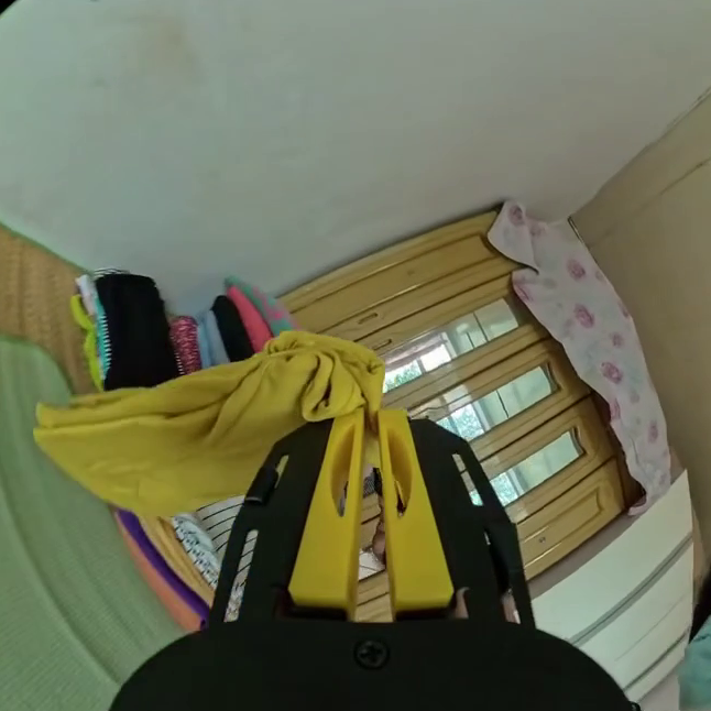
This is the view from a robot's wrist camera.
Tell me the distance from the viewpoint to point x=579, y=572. 1.08 m.
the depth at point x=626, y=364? 1.26 m.
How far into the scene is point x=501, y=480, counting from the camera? 1.25 m.
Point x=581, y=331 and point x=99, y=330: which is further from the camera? Point x=581, y=331.
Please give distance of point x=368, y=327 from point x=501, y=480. 0.93 m.
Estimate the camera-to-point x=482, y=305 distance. 1.40 m.
